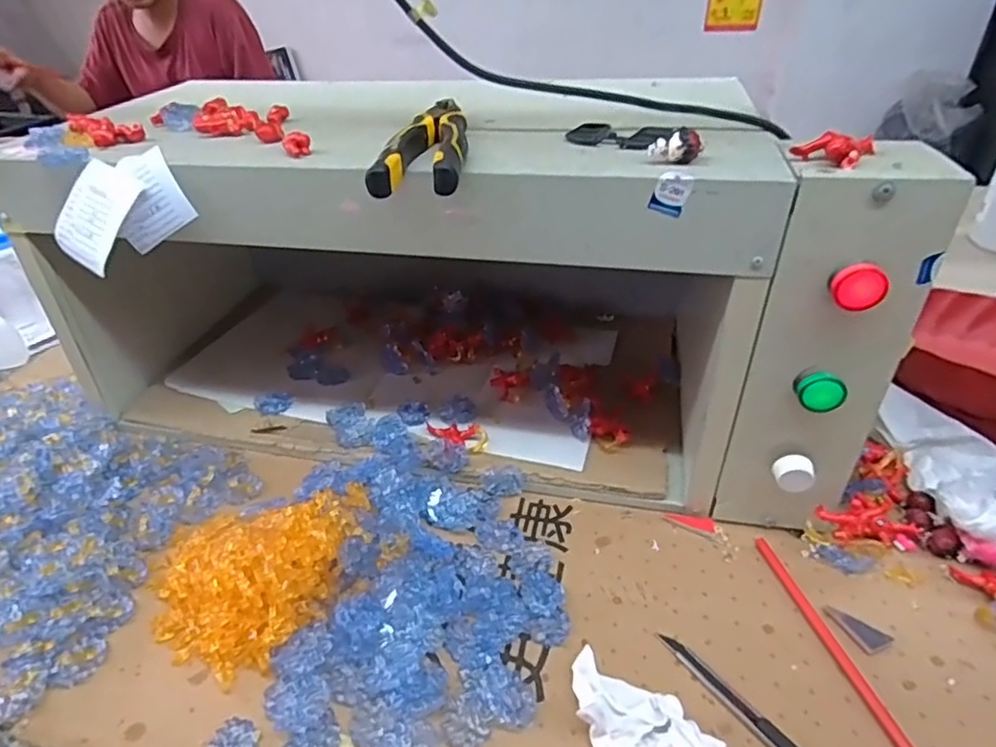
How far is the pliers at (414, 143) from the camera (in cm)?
40.4
